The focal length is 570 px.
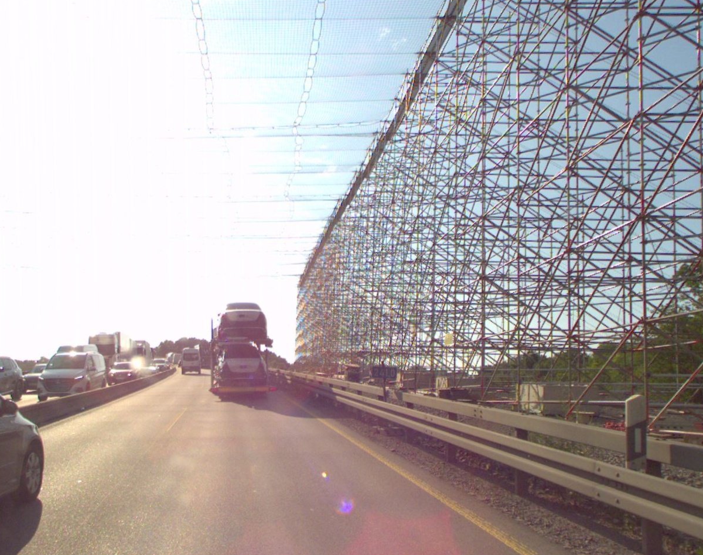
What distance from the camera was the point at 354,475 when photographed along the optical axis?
23.9 feet

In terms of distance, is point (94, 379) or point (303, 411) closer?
point (303, 411)

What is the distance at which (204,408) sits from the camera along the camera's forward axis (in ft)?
55.2

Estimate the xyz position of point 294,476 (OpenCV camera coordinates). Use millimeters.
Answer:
(-746, 2516, 7140)

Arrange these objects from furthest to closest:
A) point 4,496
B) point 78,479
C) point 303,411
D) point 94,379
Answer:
point 94,379 → point 303,411 → point 78,479 → point 4,496

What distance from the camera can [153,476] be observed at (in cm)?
680

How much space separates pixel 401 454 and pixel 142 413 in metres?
8.88

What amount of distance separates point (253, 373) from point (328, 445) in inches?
448

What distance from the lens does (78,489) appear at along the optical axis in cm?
591

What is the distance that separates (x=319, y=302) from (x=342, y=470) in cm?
6107

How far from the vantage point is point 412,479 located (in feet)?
23.3

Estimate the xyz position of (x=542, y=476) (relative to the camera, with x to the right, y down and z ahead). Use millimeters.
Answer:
(1737, 1850, 5647)

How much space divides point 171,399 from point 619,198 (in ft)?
49.8

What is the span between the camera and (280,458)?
8.28m

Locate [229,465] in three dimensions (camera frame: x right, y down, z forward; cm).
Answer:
(-175, 263, 777)

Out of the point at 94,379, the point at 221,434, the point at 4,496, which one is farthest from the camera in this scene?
the point at 94,379

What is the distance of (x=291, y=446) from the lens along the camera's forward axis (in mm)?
9640

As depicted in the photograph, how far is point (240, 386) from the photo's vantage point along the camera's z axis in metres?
22.3

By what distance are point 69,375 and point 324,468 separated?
16.0 meters

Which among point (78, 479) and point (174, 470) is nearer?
point (78, 479)

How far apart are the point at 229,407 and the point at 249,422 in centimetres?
465

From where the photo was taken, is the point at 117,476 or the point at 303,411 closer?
the point at 117,476

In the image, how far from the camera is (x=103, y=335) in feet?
142
